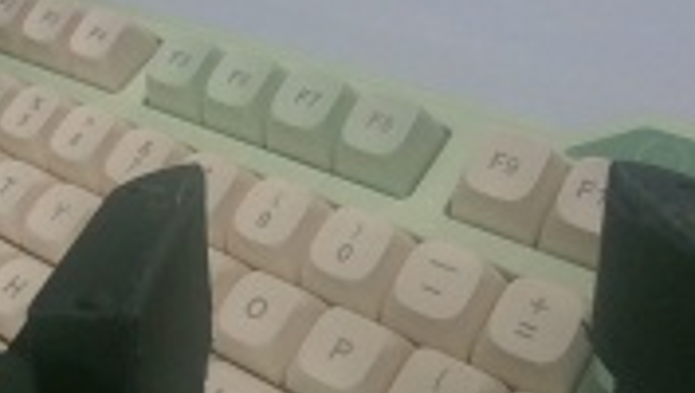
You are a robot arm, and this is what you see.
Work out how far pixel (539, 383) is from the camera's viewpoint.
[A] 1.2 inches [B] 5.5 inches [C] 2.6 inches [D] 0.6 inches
[B]
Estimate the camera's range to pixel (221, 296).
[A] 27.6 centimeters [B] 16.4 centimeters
[B]
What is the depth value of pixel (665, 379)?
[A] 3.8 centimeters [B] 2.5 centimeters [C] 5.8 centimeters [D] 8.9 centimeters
[D]
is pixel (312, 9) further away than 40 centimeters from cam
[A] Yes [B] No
[B]
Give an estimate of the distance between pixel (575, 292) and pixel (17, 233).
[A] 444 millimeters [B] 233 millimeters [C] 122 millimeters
[C]
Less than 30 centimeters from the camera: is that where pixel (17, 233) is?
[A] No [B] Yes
[B]
